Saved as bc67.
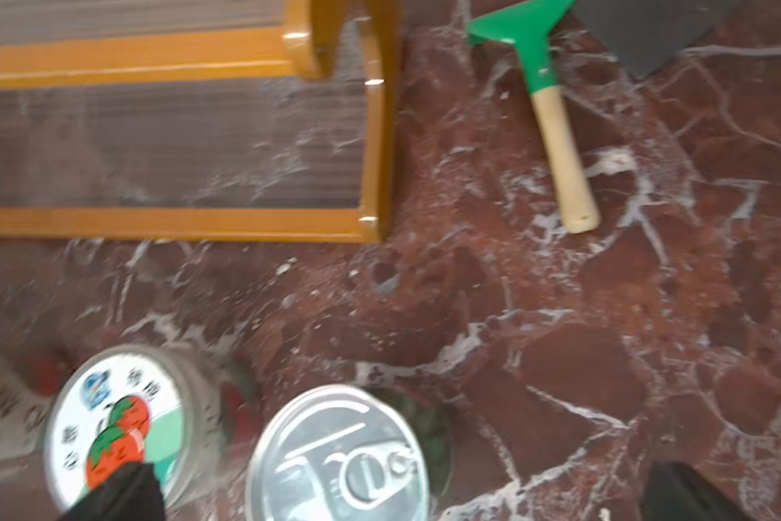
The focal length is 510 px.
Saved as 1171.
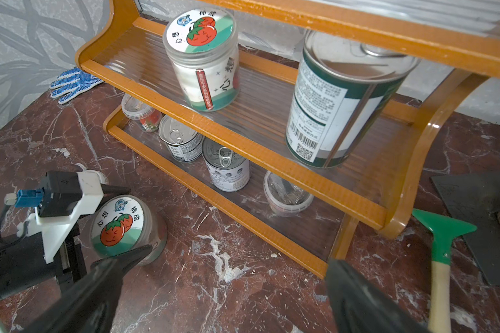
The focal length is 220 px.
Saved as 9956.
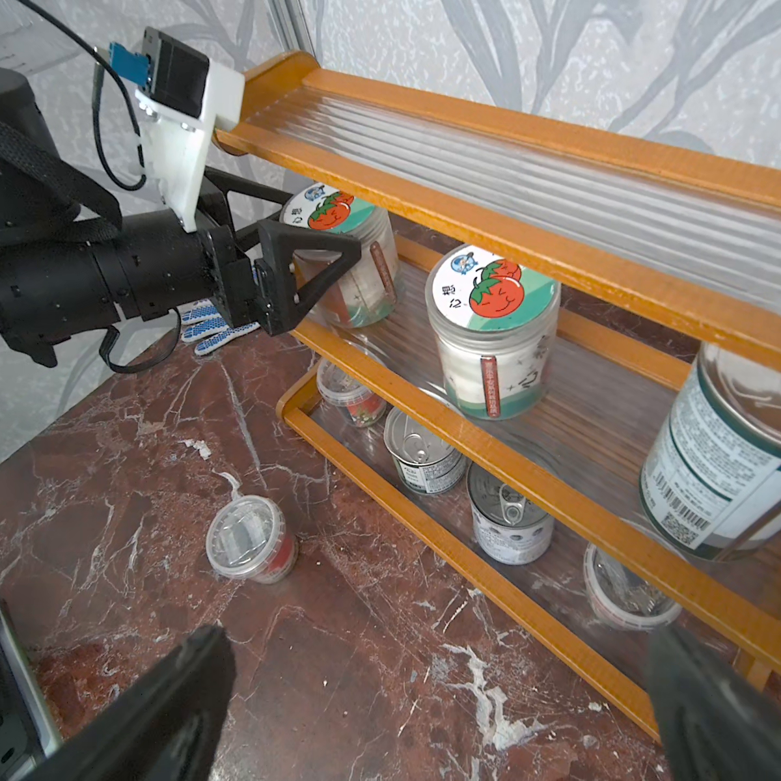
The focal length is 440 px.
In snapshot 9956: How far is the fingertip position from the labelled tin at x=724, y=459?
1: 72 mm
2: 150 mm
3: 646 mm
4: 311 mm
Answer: 2
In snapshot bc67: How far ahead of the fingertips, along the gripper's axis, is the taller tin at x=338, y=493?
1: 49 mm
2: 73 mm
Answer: 2
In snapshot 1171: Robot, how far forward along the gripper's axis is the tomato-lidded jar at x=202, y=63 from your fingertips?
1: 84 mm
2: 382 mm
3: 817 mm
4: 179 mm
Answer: 4
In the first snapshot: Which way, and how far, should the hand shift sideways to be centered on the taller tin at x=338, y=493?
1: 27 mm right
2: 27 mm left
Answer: 2
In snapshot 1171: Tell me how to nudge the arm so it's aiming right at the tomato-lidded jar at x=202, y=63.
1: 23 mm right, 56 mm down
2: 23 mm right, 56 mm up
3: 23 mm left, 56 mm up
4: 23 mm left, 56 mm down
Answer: 3
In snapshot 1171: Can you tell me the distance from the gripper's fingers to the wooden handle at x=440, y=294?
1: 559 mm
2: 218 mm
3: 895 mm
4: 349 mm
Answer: 4
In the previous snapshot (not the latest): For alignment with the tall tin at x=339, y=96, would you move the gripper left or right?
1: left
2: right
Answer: 2
